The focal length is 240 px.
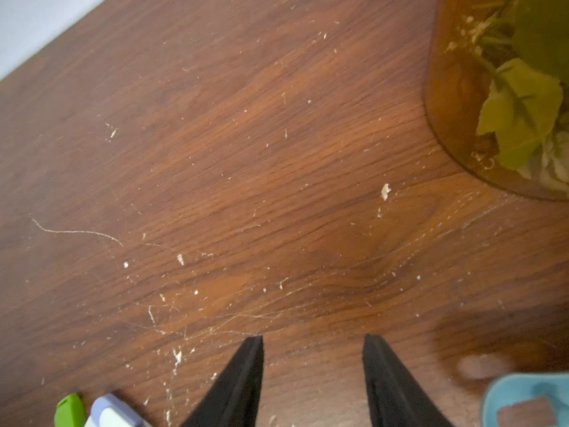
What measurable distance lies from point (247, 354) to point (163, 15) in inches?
14.38

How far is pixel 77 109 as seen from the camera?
1.019 ft

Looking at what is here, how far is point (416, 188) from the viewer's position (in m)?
0.15

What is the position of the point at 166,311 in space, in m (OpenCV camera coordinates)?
(-0.093, 0.073, 0.198)

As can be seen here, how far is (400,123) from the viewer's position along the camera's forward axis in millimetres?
165

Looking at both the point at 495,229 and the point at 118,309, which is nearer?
the point at 495,229

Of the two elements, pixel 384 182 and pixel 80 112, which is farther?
pixel 80 112

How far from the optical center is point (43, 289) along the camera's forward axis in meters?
0.26

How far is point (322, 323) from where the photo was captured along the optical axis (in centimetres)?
15.3

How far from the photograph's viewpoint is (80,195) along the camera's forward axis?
0.27 metres

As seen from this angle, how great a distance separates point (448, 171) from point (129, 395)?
0.906 ft

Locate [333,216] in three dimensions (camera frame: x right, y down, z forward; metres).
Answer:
(0.035, 0.002, 0.167)

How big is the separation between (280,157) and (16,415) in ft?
1.03

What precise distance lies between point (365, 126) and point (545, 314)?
14.5cm

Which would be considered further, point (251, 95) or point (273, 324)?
point (251, 95)

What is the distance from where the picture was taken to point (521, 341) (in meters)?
0.12

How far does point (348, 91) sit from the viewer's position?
18.5cm
